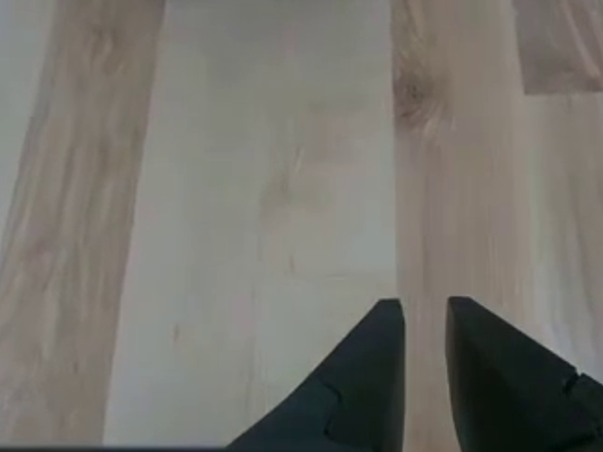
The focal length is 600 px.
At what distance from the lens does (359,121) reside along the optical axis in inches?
8.15

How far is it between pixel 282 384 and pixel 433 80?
112 mm

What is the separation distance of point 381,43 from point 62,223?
5.01 inches

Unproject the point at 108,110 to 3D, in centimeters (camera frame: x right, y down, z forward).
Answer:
(-7.0, -4.2, 23.0)

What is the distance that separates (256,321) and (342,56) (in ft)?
0.323

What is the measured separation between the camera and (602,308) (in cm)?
16.9

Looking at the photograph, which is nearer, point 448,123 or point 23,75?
point 448,123

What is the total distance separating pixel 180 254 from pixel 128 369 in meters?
0.038

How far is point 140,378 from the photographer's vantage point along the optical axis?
7.51 inches

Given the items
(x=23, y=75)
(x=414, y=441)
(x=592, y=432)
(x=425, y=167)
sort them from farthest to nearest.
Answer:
(x=23, y=75) > (x=425, y=167) > (x=414, y=441) > (x=592, y=432)

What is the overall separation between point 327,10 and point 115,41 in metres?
0.083

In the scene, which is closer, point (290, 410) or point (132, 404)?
point (290, 410)

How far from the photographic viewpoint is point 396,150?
200 mm

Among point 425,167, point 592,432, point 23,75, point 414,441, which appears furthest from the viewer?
point 23,75

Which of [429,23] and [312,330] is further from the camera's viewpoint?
[429,23]

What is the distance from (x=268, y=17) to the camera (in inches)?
9.08

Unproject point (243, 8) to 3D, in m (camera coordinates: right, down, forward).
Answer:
(-0.021, -0.083, 0.235)

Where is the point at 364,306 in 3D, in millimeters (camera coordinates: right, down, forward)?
(19, 24, 184)

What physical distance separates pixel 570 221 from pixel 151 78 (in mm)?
156

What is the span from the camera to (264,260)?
0.196m

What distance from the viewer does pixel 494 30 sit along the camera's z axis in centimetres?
20.9

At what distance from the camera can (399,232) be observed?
0.190 metres

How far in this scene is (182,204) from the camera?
20.9 centimetres
